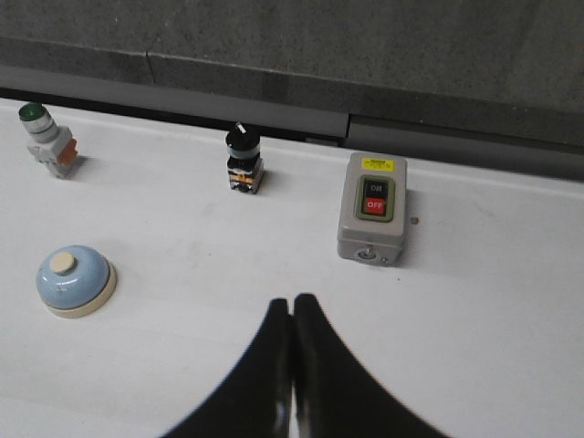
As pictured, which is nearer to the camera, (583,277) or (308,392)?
(308,392)

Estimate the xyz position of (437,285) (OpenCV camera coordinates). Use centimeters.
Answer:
(13.8, 7.1, 41.9)

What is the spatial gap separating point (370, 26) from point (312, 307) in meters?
0.492

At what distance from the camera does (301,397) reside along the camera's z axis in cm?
8.7

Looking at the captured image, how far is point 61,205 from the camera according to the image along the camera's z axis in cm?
47.1

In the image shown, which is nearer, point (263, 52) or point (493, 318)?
point (493, 318)

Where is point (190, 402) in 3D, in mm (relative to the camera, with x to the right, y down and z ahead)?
(-76, 150, 349)

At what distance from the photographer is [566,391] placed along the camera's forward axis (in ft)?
1.182

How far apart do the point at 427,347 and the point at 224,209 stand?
0.237 metres

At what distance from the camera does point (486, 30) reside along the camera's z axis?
527mm

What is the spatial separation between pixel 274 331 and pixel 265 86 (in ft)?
1.381

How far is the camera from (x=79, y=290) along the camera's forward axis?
0.378 metres

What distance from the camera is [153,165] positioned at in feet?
1.674

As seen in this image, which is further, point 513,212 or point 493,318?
point 513,212

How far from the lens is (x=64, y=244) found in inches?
17.37

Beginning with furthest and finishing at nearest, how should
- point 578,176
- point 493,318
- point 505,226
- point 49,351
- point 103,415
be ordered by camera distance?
1. point 578,176
2. point 505,226
3. point 493,318
4. point 49,351
5. point 103,415

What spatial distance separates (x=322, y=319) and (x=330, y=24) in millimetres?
496

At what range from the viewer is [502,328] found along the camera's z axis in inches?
15.51

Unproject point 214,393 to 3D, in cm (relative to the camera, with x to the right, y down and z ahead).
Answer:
(-1.2, 2.9, 7.2)

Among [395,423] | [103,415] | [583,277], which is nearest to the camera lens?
[395,423]

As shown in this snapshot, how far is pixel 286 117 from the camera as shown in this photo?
0.530m

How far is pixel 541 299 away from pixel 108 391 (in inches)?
14.96

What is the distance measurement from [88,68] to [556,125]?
50.2cm
